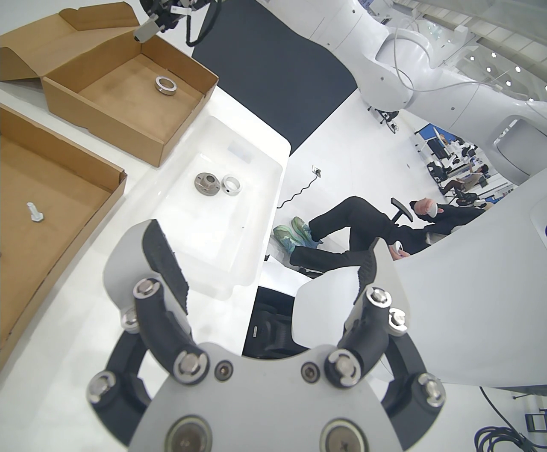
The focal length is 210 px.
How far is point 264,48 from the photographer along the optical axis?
0.906 m

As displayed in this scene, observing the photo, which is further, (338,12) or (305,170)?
(305,170)

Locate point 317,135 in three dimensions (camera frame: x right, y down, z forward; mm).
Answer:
(660, -1200, 2608)

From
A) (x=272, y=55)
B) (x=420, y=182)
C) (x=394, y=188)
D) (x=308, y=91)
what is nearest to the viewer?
(x=272, y=55)

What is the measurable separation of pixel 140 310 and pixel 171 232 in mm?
329

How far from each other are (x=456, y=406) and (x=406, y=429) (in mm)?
3046

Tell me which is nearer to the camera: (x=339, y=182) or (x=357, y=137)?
(x=339, y=182)

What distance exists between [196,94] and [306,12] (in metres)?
0.354

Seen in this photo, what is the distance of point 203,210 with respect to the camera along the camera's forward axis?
0.427 metres

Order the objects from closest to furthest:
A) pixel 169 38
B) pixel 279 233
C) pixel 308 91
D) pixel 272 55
1. pixel 272 55
2. pixel 308 91
3. pixel 279 233
4. pixel 169 38

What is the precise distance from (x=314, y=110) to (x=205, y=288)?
1.093 m

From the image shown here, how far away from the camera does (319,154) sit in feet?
7.916

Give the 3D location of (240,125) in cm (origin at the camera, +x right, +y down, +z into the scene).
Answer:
(-7.9, -31.2, 61.0)

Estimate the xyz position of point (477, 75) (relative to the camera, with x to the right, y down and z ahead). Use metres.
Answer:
(5.573, -4.030, 4.724)

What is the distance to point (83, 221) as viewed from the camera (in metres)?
0.300

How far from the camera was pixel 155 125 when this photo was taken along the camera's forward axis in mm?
442

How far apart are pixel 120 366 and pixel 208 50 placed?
4.299 ft

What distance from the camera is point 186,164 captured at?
1.472 feet

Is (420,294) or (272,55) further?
(272,55)

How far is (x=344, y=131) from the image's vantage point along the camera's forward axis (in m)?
3.234

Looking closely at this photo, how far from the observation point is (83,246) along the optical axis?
0.947ft

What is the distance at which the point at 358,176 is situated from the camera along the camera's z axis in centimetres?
281.1

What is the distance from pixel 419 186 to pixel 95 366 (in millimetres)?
5657
